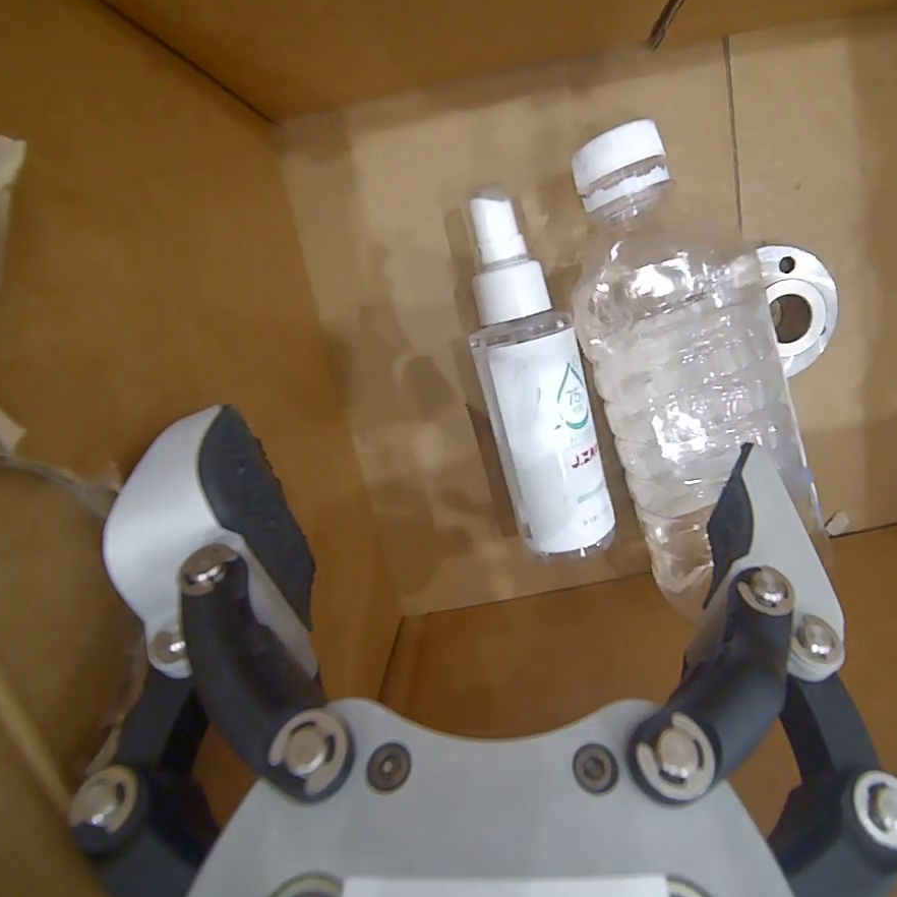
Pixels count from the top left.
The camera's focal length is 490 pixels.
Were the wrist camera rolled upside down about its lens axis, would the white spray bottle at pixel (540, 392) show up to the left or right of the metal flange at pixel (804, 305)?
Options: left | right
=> right
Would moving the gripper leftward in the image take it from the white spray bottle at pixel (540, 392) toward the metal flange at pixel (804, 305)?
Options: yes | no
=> no
